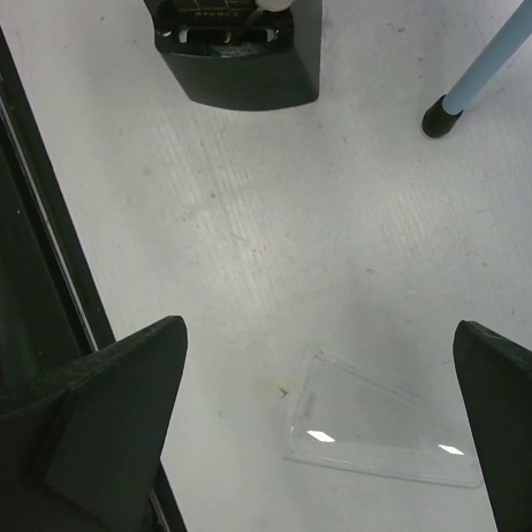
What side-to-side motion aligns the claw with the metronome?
Left: 4 cm.
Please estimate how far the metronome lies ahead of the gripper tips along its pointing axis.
17 cm.
